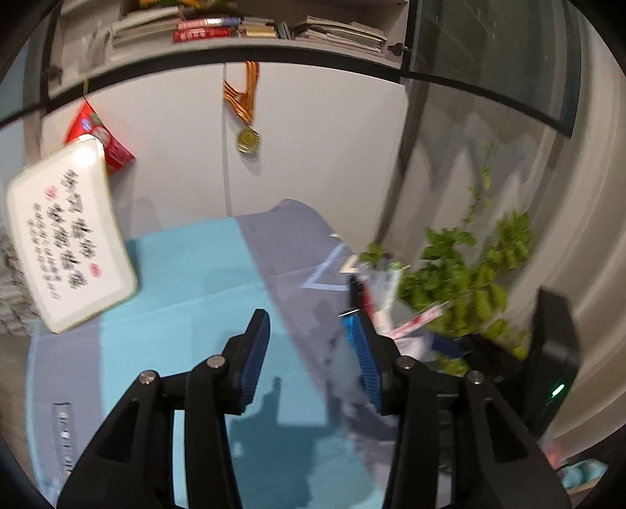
camera range to pixel (312, 461): 16.0 centimetres
camera range to pixel (371, 76): 52.8 centimetres
camera range to pixel (360, 428): 18.9 centimetres
camera range to pixel (259, 127): 51.1 centimetres
camera range to pixel (204, 284): 31.0 centimetres
camera range to pixel (475, 246): 57.8 centimetres
pixel (309, 304) camera depth: 30.7 centimetres
